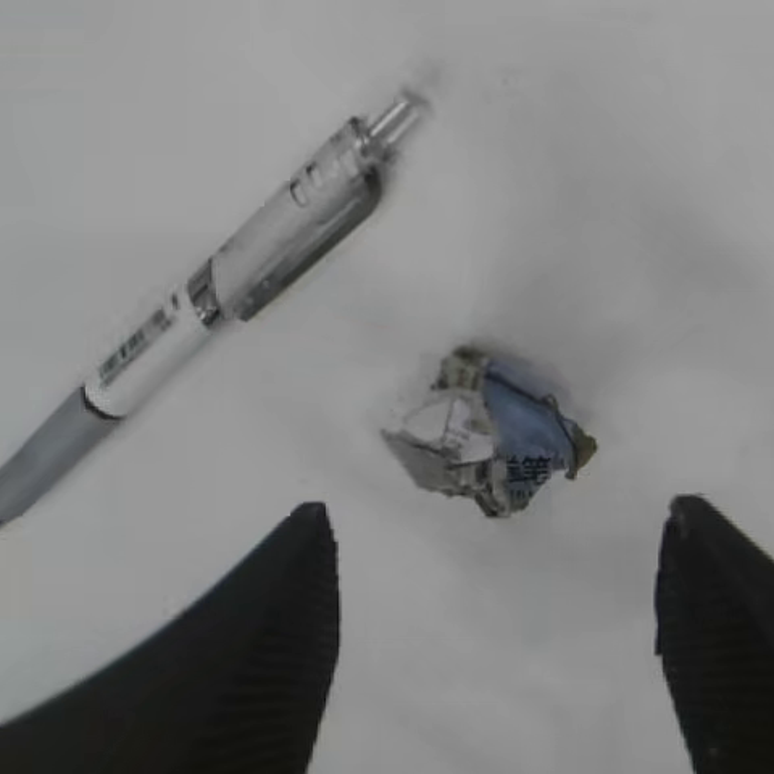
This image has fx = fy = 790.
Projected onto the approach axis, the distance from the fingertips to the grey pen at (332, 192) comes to 5.6 cm.
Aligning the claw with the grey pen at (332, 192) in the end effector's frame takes 3.0 cm left and 3.8 cm up.
